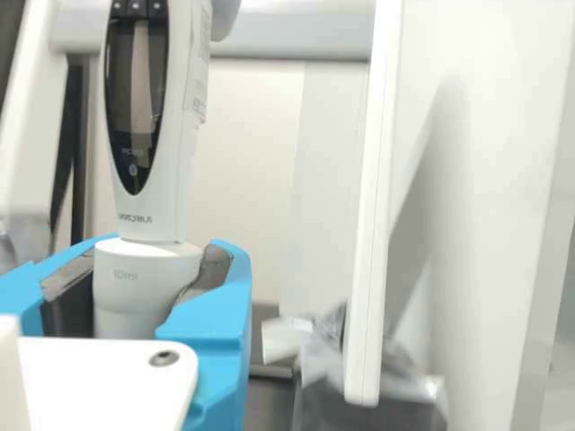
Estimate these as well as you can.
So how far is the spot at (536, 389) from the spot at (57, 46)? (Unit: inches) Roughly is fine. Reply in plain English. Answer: Straight line: 17 inches.
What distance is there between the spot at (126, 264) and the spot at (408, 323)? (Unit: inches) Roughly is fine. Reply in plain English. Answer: Somewhere around 11 inches.
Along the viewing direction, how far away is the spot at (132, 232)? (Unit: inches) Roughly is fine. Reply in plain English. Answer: Looks like 4 inches.
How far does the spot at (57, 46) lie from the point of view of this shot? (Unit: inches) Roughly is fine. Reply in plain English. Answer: Roughly 12 inches from the viewpoint.
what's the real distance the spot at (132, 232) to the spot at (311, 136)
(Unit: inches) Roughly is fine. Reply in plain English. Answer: Best guess: 18 inches.
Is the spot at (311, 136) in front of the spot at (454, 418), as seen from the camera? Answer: No.
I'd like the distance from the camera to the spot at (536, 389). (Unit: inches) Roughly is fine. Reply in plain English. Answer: 10 inches, roughly.
